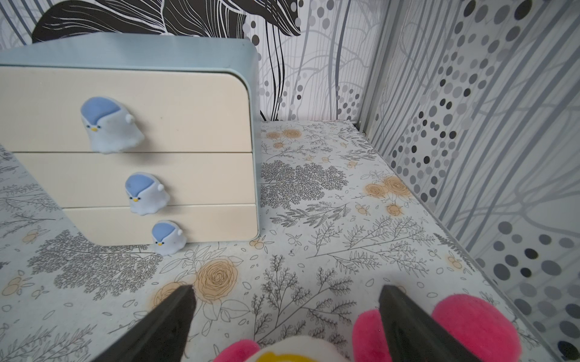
Query: Does moving the plush toy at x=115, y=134 to the image centre require increasing its x-coordinate?
Result: yes
Query: Is it true that the plush toy is anywhere but the left half of the image?
Result: no
